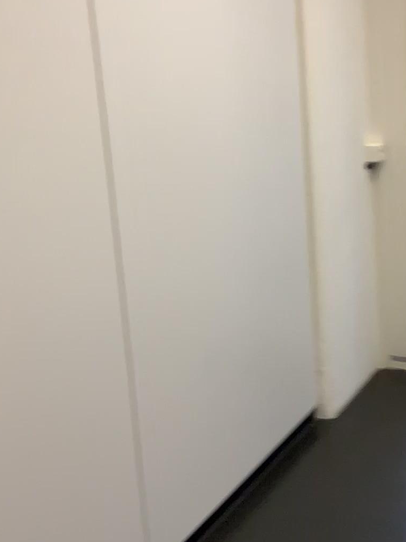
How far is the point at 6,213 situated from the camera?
180 centimetres

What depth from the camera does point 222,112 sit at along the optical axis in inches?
100

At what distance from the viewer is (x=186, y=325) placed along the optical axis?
247cm

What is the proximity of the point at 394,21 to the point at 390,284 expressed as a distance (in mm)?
1087

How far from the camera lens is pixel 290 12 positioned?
113 inches

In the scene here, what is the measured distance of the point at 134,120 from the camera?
2.18 m

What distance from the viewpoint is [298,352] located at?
10.3ft

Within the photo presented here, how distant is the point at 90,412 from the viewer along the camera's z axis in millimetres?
2115

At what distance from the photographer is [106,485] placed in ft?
7.26

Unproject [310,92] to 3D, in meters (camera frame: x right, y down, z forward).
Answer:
(0.38, -0.63, 2.98)

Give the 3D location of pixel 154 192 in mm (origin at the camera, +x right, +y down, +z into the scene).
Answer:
(-127, -207, 2264)

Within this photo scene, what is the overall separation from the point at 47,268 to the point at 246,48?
1.10 meters

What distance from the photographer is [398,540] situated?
2492 mm

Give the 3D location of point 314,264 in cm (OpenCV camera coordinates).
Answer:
(41, -2, 313)
